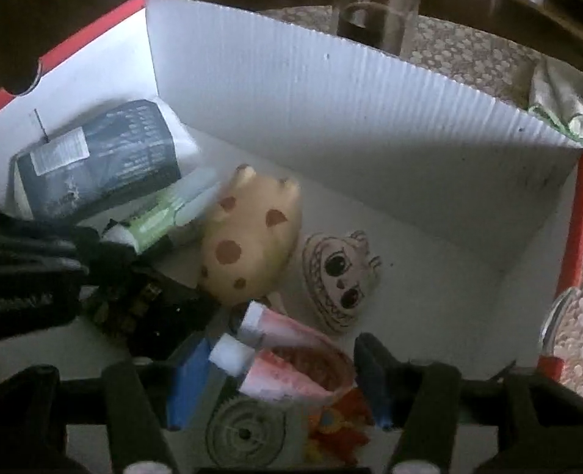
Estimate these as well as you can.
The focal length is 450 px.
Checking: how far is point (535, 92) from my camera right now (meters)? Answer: Roughly 0.371 meters from the viewpoint.
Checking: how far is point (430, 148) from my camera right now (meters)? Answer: Roughly 0.233 meters from the viewpoint.
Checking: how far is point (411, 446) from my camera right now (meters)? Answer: Roughly 0.064 meters from the viewpoint.
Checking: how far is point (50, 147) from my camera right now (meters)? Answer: Roughly 0.221 meters from the viewpoint.
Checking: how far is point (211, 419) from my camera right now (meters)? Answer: Roughly 0.191 meters from the viewpoint.
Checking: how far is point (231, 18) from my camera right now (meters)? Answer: Roughly 0.240 meters from the viewpoint.
